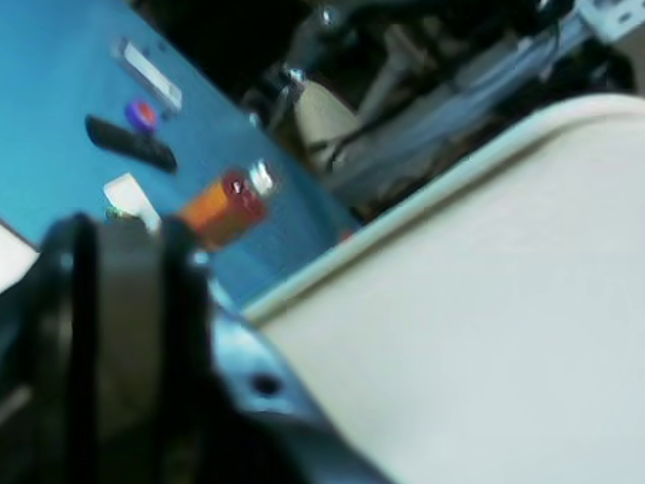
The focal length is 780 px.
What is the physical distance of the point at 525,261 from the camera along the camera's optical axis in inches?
23.22

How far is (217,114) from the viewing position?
125.2 cm

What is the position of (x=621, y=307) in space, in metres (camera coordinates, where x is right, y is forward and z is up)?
(0.199, 0.606, -0.049)

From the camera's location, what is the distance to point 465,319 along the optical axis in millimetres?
606

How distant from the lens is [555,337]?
0.614 metres

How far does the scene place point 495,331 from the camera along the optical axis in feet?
2.005

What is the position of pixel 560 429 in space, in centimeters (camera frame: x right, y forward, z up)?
(17.3, 64.1, -14.4)

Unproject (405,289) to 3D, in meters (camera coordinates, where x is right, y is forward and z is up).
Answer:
(0.055, 0.593, -0.035)

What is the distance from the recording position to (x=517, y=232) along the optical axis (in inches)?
22.84

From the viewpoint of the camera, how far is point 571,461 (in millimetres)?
651

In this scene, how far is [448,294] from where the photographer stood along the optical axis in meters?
0.597

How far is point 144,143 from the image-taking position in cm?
99.5

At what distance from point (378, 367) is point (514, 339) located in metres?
0.097
